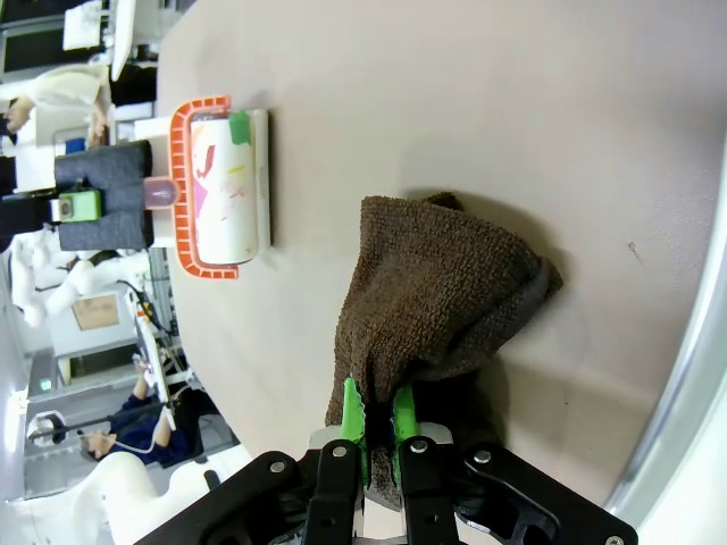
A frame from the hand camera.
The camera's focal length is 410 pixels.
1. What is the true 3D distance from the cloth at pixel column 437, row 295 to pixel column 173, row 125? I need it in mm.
Around 242 mm.
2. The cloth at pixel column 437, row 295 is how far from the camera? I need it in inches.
About 5.0 in.
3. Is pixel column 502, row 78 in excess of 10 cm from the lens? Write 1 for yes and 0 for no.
1
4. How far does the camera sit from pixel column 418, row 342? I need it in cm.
Pixel column 418, row 342 sits about 12.2 cm away.
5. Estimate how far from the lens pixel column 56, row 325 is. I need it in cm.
Maybe 430.5 cm.
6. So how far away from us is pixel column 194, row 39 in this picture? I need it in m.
About 0.417 m from the camera.
